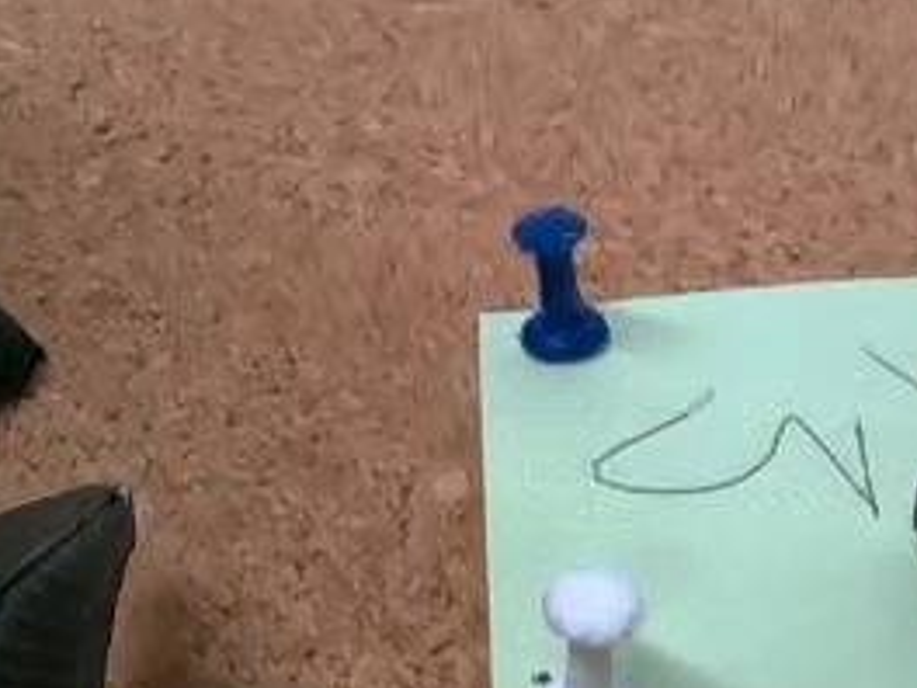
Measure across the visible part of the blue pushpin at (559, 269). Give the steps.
True span ~ 1.5 cm
Opposite edges: (553, 205), (568, 364)
Apparent span = sqrt((568 - 553)**2 + (364 - 205)**2) = 160 px
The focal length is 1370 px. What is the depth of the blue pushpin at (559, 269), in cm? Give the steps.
Depth = focal length * true span / apparent span = 1370 * 1.5 / 160 = 12.8 cm
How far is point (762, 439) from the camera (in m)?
0.117
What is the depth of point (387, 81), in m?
0.159
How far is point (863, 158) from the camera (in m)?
0.141
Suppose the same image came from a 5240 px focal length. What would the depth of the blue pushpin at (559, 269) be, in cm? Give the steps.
Depth = focal length * true span / apparent span = 5240 * 1.5 / 160 = 49.1 cm
